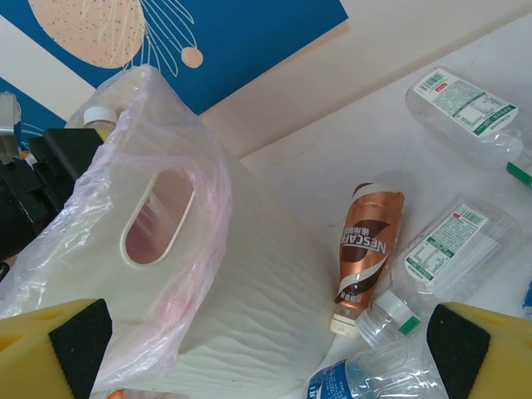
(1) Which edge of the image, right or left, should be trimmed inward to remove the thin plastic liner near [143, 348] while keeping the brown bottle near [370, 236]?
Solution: left
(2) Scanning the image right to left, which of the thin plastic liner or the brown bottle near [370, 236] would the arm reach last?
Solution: the thin plastic liner
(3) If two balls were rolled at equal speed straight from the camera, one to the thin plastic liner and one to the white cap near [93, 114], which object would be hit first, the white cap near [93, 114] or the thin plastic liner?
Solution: the thin plastic liner
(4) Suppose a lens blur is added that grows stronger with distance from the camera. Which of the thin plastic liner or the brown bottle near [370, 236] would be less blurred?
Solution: the thin plastic liner
